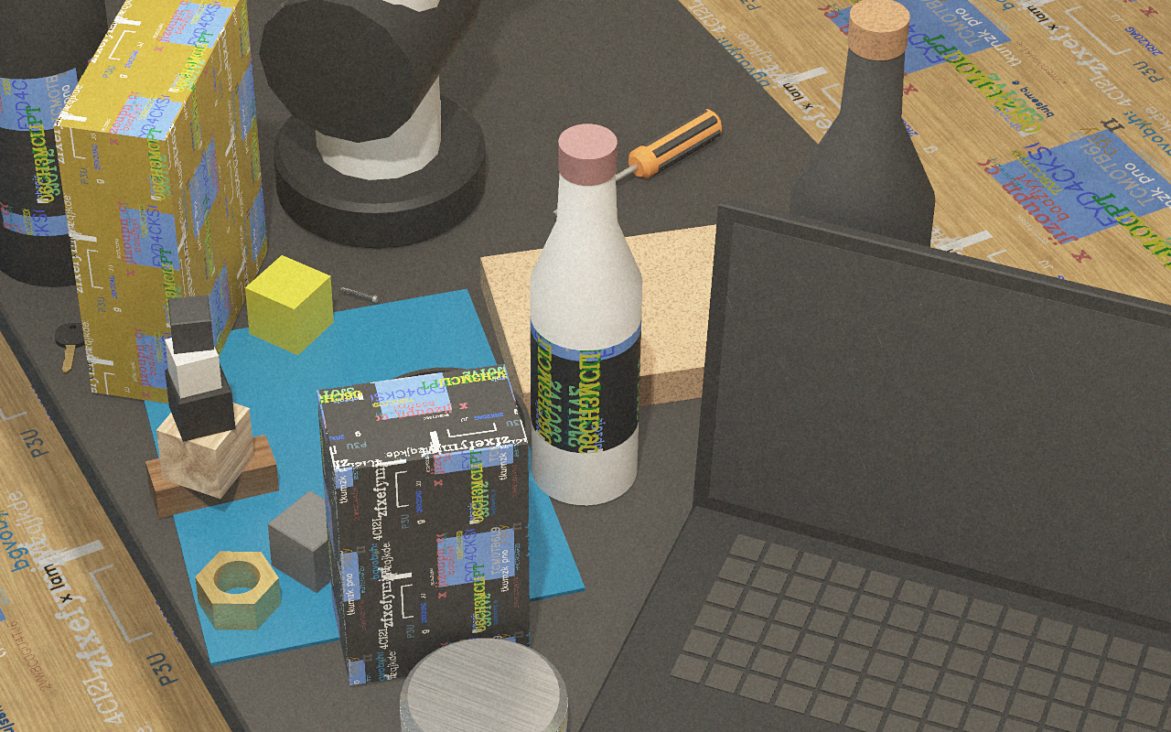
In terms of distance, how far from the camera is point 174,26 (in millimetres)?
1603

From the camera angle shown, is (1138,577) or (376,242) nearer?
(1138,577)

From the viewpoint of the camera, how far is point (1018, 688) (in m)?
1.484

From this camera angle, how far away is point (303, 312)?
1.676 meters

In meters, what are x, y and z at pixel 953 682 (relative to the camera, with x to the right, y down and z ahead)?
(0.191, 0.164, 1.487)

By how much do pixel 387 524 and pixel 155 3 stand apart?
37.4cm

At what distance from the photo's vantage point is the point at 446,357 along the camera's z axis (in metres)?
1.689

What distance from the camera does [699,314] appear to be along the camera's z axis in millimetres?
1685

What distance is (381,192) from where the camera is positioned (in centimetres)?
175.3

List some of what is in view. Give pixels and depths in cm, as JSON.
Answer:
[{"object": "block", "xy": [201, 410], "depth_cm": 153.8}, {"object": "screwdriver", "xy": [671, 145], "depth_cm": 181.7}]

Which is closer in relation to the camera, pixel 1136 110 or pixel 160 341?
pixel 160 341

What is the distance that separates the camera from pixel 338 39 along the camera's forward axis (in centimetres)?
167.6

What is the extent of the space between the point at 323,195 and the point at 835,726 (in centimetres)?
49.8

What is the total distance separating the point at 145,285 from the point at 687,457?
320mm

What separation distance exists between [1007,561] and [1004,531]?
0.020 m

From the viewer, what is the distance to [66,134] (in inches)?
60.51

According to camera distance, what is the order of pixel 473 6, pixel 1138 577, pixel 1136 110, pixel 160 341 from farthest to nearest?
pixel 1136 110
pixel 473 6
pixel 160 341
pixel 1138 577

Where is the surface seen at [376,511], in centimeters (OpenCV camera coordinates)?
(-10.3, 7.2, 141.6)
